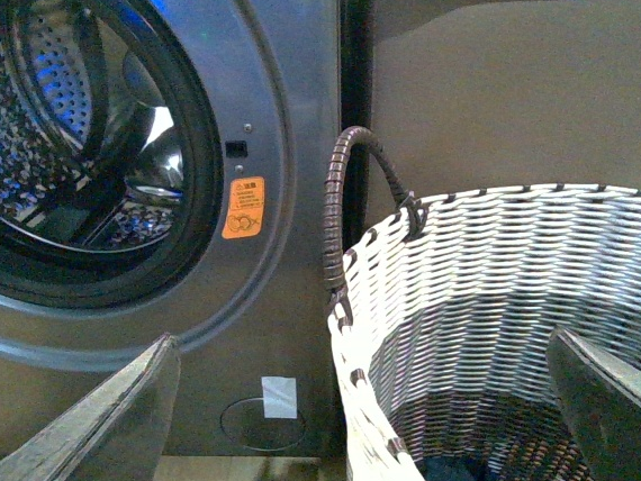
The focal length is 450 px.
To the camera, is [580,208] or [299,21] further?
[580,208]

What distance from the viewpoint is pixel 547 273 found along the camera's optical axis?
0.45 m

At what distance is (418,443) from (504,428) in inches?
4.19

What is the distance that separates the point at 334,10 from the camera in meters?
0.32

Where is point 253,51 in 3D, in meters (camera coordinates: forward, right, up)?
(0.334, -0.050, 0.142)

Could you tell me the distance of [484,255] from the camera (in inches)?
16.86

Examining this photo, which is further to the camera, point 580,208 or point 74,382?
point 74,382

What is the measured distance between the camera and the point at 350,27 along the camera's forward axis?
13.77 inches

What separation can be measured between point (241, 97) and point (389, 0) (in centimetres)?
13.5

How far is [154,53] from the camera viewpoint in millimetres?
340

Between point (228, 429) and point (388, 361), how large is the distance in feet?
0.91

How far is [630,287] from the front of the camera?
44.9 cm

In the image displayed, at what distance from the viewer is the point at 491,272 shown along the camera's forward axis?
1.455ft

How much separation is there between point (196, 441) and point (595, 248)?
532 mm

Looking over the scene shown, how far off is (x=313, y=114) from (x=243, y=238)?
136 millimetres

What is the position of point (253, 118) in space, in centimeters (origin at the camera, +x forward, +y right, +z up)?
(36.2, -5.4, 9.9)

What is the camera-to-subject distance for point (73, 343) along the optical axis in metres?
0.51

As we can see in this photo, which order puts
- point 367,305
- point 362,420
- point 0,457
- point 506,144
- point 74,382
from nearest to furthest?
1. point 362,420
2. point 367,305
3. point 506,144
4. point 74,382
5. point 0,457

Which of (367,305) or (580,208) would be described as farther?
(580,208)

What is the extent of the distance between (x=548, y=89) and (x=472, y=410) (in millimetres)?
373

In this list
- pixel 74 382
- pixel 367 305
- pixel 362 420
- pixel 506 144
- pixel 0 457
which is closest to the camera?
pixel 362 420

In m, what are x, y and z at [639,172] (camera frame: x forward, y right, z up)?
(0.407, 0.290, 0.062)

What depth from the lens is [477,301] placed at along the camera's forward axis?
18.16 inches
